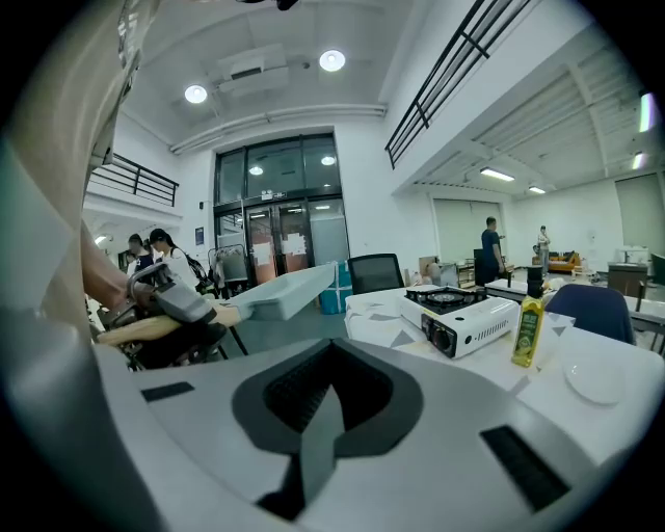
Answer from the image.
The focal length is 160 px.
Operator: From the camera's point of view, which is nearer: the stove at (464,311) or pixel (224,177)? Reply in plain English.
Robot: The nearer one is the stove at (464,311).
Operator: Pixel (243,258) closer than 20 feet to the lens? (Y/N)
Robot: Y
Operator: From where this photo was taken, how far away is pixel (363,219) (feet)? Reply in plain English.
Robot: Around 9.0 feet.
